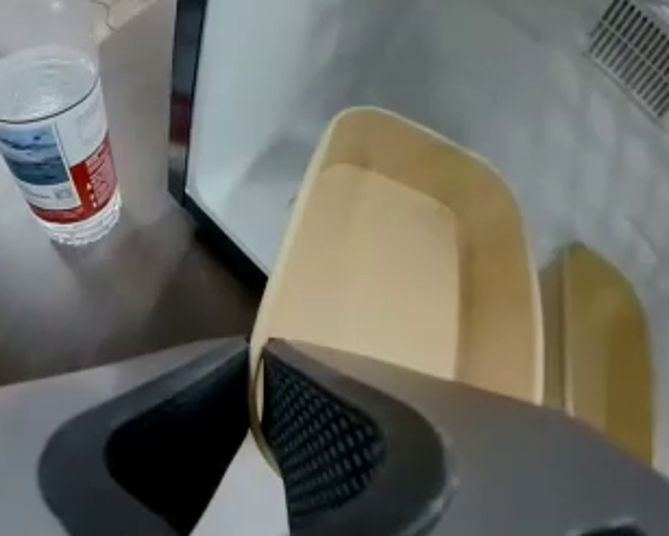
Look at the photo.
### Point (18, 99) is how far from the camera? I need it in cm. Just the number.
8.1

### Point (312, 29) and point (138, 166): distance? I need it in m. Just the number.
0.189

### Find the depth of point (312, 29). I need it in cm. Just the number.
14.4

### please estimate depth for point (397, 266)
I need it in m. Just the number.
0.177

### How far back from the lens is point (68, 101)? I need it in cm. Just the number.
9.8

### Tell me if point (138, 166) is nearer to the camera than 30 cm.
yes

